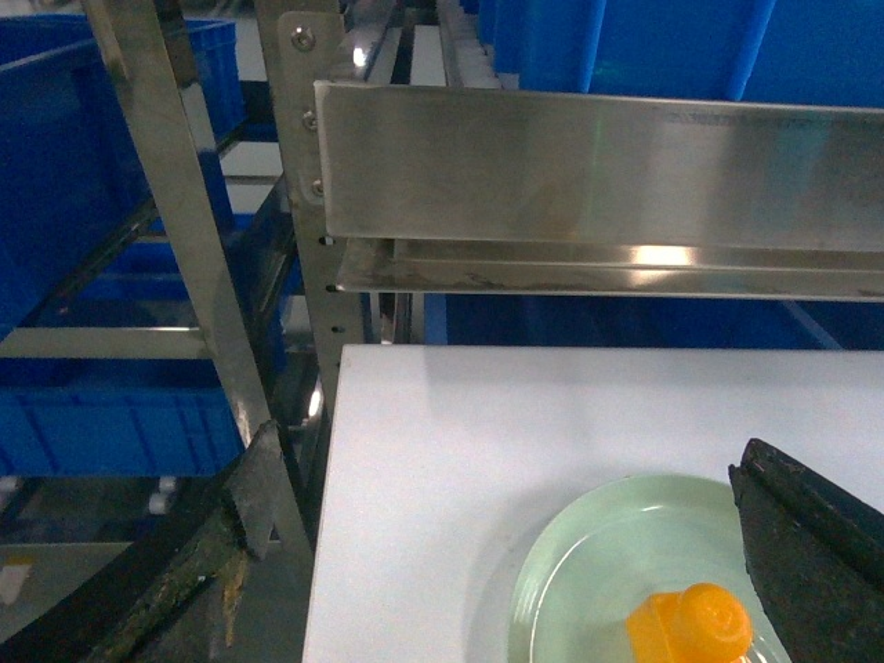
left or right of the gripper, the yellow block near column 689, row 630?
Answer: right
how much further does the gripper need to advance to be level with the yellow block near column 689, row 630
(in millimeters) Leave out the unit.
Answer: 44
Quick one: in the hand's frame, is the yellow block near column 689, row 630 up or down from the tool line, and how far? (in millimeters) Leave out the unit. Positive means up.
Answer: -121
